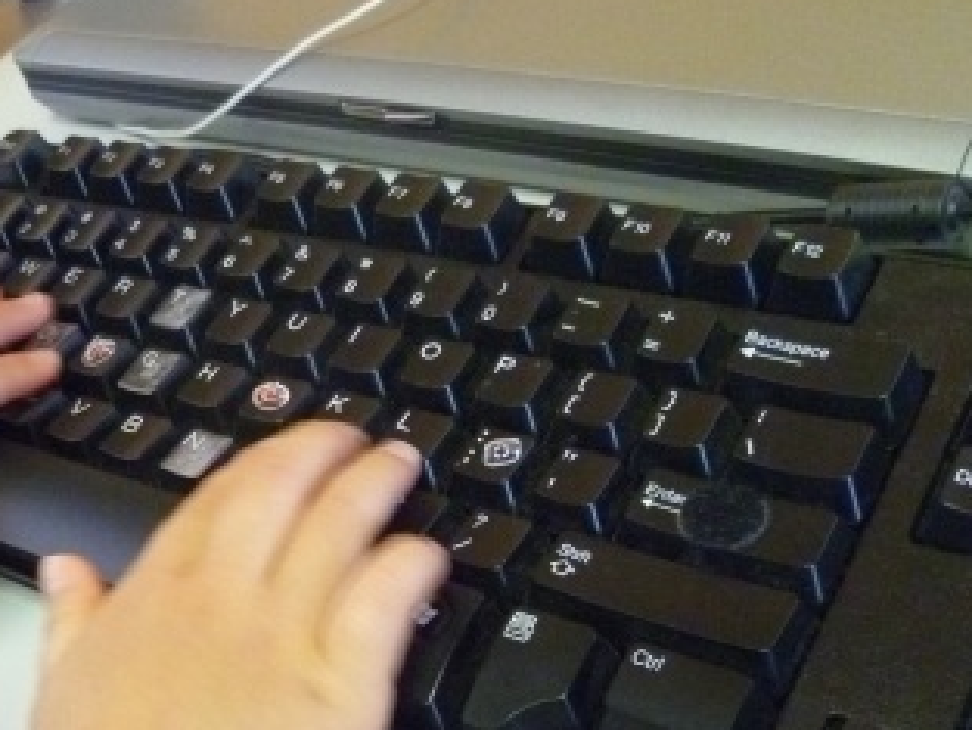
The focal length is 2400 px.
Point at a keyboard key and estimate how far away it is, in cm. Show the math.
Location: (675, 607)
Edge pixels: (538, 563), (802, 647)
Size in pixels = √((802 − 538)² + (647 − 563)²) = 277 px
Real size ≈ 4.4 cm
Depth = focal length × real size ÷ size in pixels = 2400 × 4.4 ÷ 277 = 38.1 cm
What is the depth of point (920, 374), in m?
0.394
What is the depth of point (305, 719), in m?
0.402
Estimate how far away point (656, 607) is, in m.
0.381
